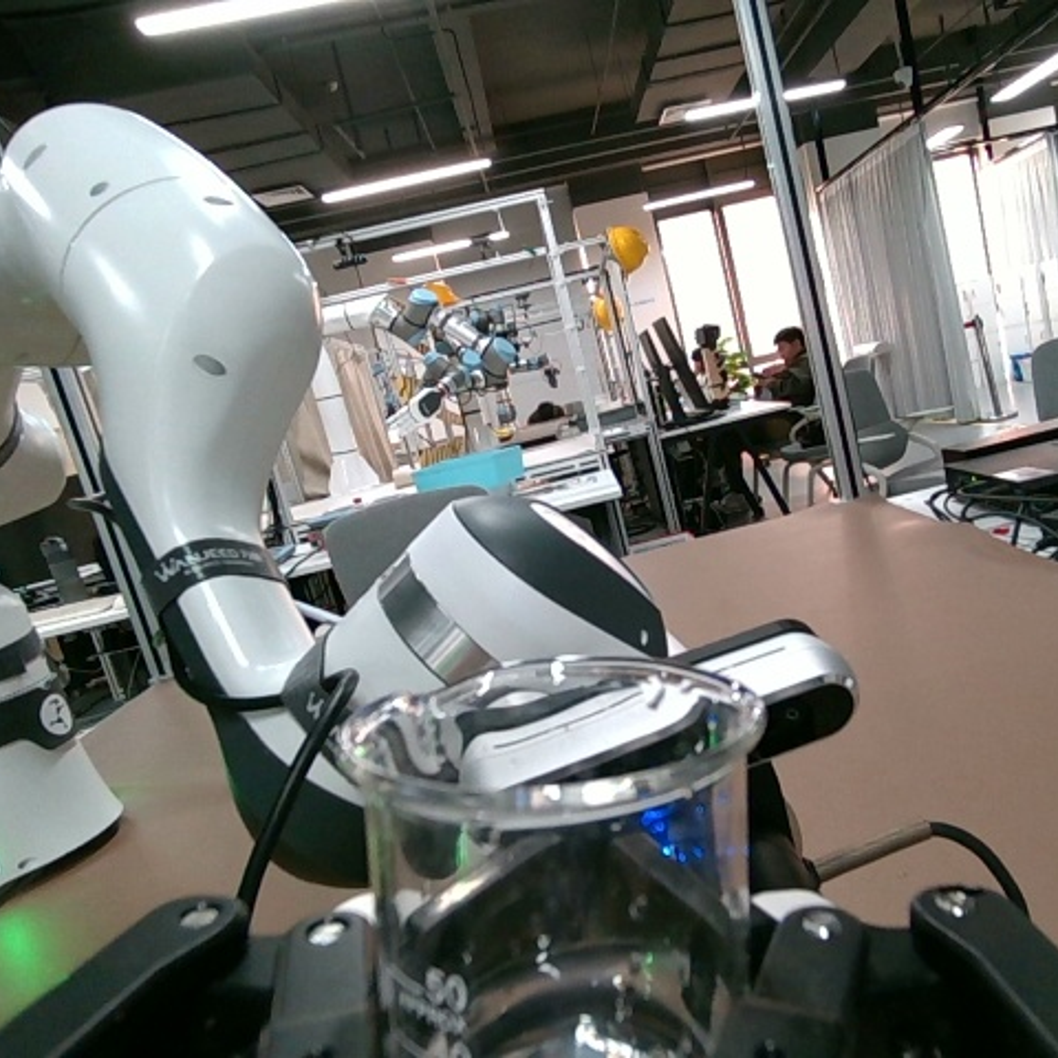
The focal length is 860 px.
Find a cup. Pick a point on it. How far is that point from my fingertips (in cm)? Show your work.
Where the fingertips would meet: at (596, 843), depth ≈ 16.4 cm
Cup: at (556, 803), depth ≈ 9.8 cm
Ahead = object depth - fingertip depth = 9.8 - 16.4 = -6.6 cm
Right of the fingertips ≈ 0.0 cm
Down from the fingertips ≈ -2.9 cm
Distance = √(ahead² + right² + down²) = √((-6.6)² + 0.0² + (-2.9)²) = 7.2 cm
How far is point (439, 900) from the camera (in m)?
0.101
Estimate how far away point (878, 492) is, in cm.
147.1
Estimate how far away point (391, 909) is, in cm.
10.5
